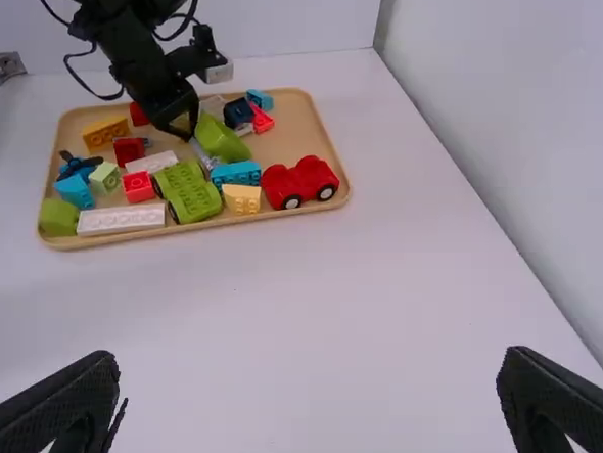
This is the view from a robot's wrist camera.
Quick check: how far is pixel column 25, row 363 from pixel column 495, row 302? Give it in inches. approximately 19.1 in
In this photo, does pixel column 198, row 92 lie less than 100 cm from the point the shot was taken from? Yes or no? yes
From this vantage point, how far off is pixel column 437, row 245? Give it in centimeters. approximately 49.2 cm
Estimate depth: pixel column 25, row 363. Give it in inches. approximately 14.9 in
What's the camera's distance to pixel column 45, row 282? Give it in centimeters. approximately 43.2 cm
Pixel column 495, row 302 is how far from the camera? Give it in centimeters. approximately 44.6 cm
